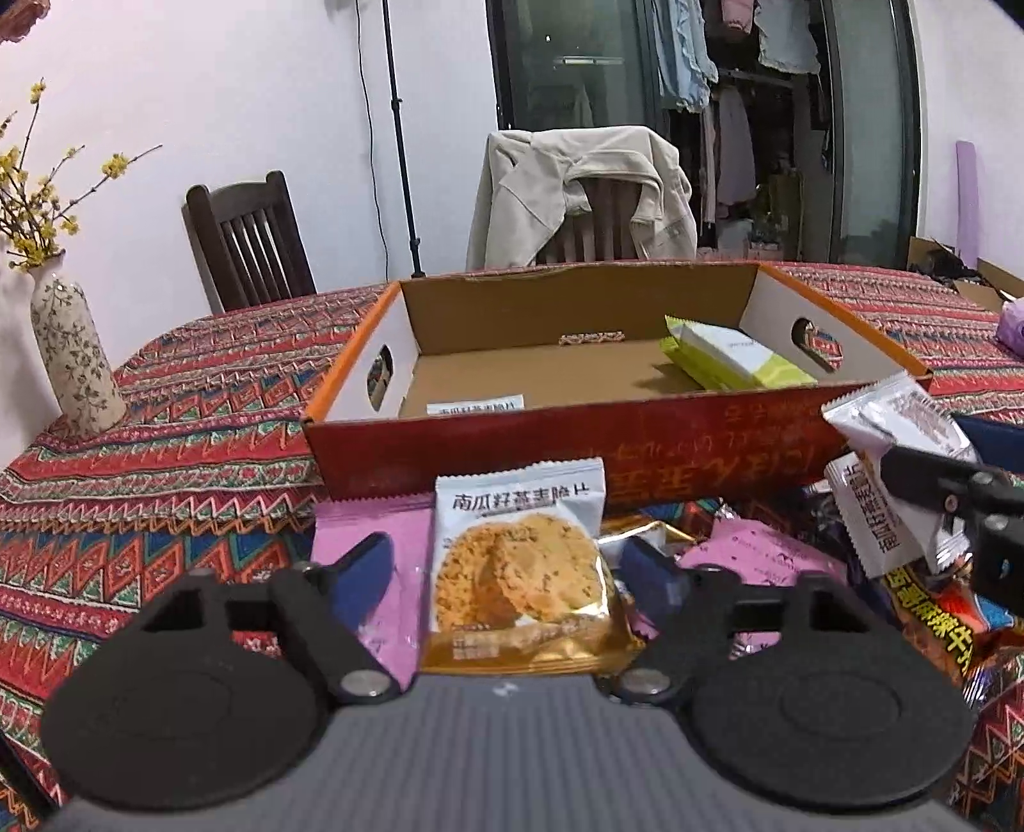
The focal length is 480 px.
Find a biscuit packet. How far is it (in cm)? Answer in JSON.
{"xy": [499, 605], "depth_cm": 13.5}
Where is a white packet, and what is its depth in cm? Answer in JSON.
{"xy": [883, 544], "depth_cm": 13.8}
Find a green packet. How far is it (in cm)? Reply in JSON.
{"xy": [716, 356], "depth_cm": 28.7}
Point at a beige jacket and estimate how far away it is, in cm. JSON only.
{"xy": [531, 175], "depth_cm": 107.7}
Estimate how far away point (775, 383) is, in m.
0.243
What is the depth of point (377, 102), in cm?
143.1
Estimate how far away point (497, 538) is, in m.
0.151
